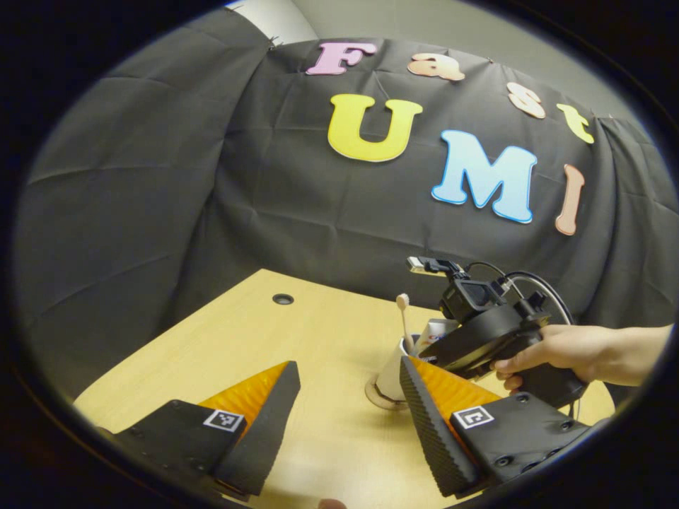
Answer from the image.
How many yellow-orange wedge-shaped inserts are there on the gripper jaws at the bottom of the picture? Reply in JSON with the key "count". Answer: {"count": 2}
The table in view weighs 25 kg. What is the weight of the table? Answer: The table weighs 25 kg.
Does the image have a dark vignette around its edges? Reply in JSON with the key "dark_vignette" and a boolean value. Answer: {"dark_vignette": true}
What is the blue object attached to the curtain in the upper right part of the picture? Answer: It is a large blue letter M.
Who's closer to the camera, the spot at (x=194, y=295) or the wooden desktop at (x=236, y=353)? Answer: The wooden desktop at (x=236, y=353).
